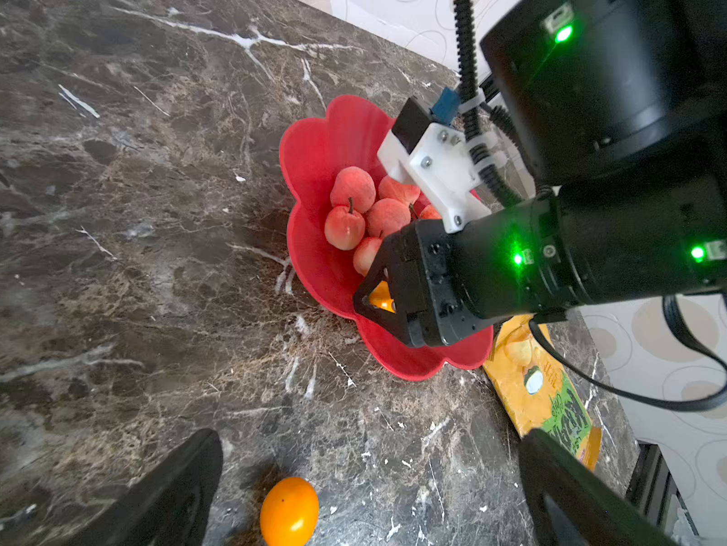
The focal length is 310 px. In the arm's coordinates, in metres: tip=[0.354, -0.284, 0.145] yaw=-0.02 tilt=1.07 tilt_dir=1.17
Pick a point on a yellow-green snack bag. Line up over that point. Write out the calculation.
Yellow-green snack bag: at (547, 392)
Going straight down, the gripper lands at: (250, 444)
Gap right in the image ~ 0.334 m
Gap up in the image ~ 0.051 m
Image right, in the arm's axes = (cos(yaw), sin(yaw)) = (cos(-0.02), sin(-0.02)) = (1.000, -0.020)
Image up, in the arm's axes = (-sin(yaw), cos(yaw)) = (0.020, 1.000)
Move = gap right * image right + gap up * image up = 0.334 * (1.000, -0.020) + 0.051 * (0.020, 1.000) = (0.335, 0.044) m
New position = tip + move = (0.354, -0.284) + (0.335, 0.044) = (0.689, -0.240) m
Length of the move = sqrt(0.335**2 + 0.044**2) = 0.338 m
Already lined up (within 0.02 m)? 0.338 >= 0.02, so no
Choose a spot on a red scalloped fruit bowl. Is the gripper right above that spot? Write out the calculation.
Red scalloped fruit bowl: at (329, 137)
Going straight down, the gripper lands at: (250, 444)
Gap right in the image ~ 0.017 m
Gap up in the image ~ 0.223 m
Image right, in the arm's axes = (cos(yaw), sin(yaw)) = (cos(-0.02), sin(-0.02)) = (1.000, -0.020)
Image up, in the arm's axes = (-sin(yaw), cos(yaw)) = (0.020, 1.000)
Move = gap right * image right + gap up * image up = 0.017 * (1.000, -0.020) + 0.223 * (0.020, 1.000) = (0.021, 0.223) m
New position = tip + move = (0.354, -0.284) + (0.021, 0.223) = (0.375, -0.061) m
Length of the move = sqrt(0.021**2 + 0.223**2) = 0.224 m
Lined up (within 0.02 m)? 0.224 >= 0.02, so no
